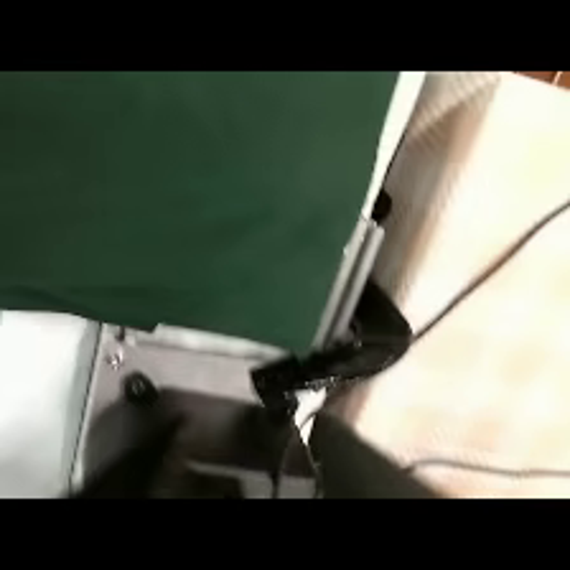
Query: Distance of the spot at (515, 464) from camera < 910 millimeters? Return a boolean.
Result: True
Query: depth from camera for the spot at (199, 367)
Result: Approximately 423 millimeters.
Query: Depth to the spot at (517, 332), please.
Result: Approximately 484 millimeters.
Query: Give me the depth of the spot at (533, 433).
Result: Approximately 539 millimeters.
Query: Of the spot at (522, 138) and the spot at (566, 408), which has the smaller depth?
Result: The spot at (522, 138).
Query: Give the depth of the spot at (413, 103) relative to the camera.
Result: Approximately 380 millimeters.
Query: Tell me the distance between the spot at (515, 464) and the spot at (413, 103).
Result: Approximately 357 millimeters.
